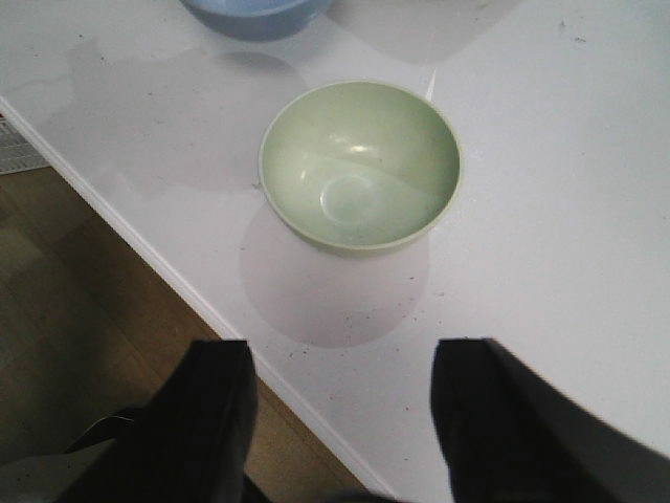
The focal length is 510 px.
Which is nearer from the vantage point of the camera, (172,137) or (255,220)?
(255,220)

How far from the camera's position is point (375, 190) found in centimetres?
38.2

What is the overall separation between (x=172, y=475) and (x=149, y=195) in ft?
1.142

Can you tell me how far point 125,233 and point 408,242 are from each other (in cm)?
21.0

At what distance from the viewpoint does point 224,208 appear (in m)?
0.390

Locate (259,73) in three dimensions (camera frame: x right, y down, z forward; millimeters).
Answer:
(-63, -144, 449)

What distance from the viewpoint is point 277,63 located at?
45.5 cm

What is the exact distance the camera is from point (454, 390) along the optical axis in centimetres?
9.7

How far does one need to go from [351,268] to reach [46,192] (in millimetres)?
1254

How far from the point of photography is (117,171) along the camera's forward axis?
405 millimetres

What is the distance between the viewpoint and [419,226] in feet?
1.128

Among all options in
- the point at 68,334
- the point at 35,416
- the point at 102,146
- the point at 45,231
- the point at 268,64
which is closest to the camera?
the point at 102,146

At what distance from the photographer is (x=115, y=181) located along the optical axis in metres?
0.400

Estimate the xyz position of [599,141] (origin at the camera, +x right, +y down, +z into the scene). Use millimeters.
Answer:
(216, -79, 420)

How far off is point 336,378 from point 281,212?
0.114 metres

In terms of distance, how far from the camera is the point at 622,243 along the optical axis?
1.242 feet

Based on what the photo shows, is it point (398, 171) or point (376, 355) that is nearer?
point (376, 355)

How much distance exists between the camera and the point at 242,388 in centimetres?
9.8

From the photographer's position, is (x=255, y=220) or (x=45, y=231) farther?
(x=45, y=231)

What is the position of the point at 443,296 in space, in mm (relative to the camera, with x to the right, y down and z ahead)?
(78, 39, 359)

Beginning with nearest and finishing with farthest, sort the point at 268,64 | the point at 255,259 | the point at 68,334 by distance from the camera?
1. the point at 255,259
2. the point at 268,64
3. the point at 68,334

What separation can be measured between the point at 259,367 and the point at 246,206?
4.78 inches

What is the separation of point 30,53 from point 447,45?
1.213 ft
